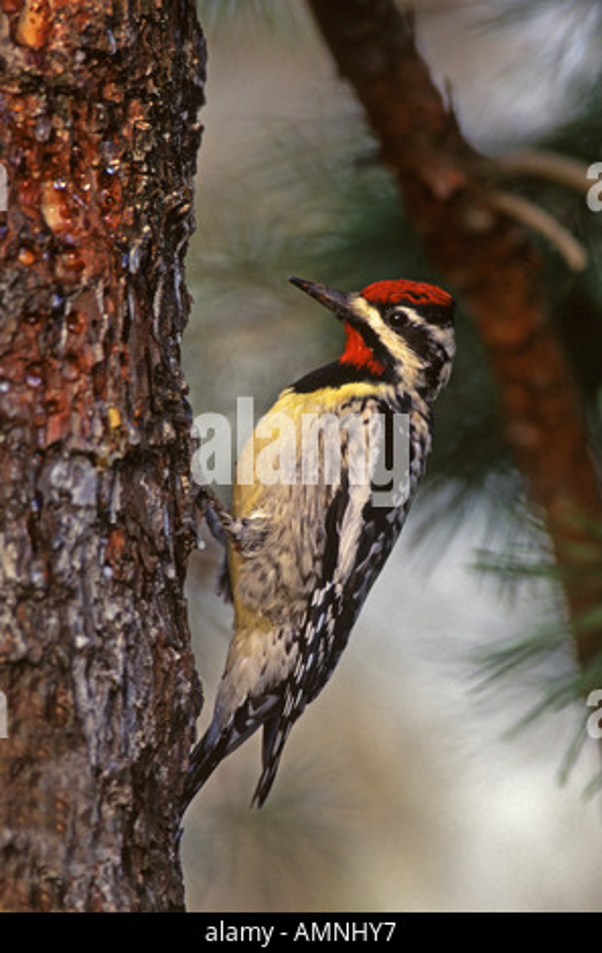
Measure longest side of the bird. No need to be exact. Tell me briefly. Probably 19 centimeters.
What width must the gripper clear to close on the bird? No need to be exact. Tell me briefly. Looks like 7 centimeters.
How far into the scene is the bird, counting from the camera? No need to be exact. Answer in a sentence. It's about 63 centimeters away.
